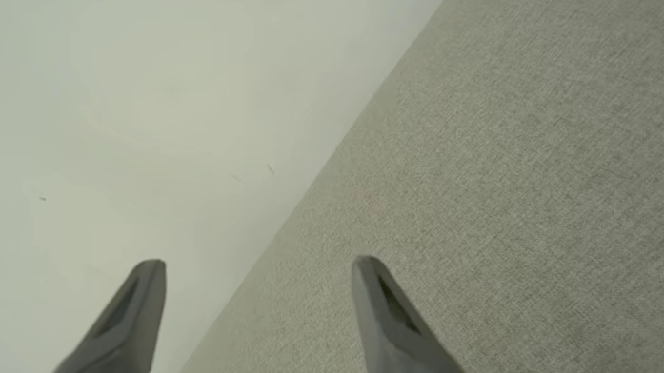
The range from the camera to point [451, 160] is 27.5 centimetres.
The distance from the camera to point [29, 219] comes out to 59.0 centimetres.
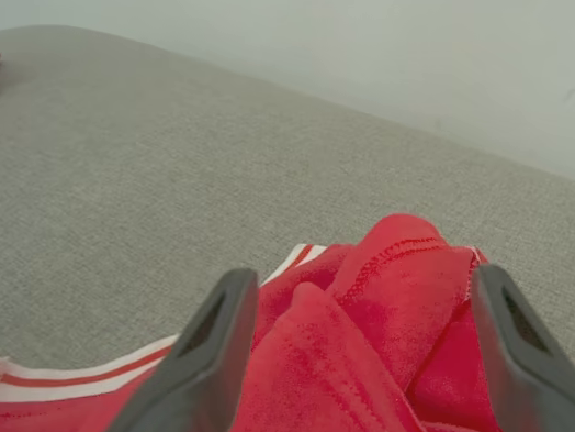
The range from the camera to point [344, 115] is 41.2 centimetres.
The distance from the camera to point [128, 32] comes out to 77.6 centimetres.
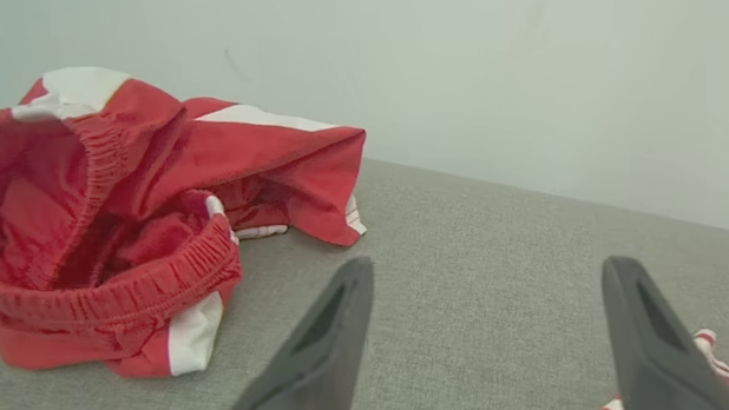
The range from the camera to point [592, 80] is 57.4 centimetres.
The distance from the camera to point [358, 243] comes out to 35.5 centimetres.
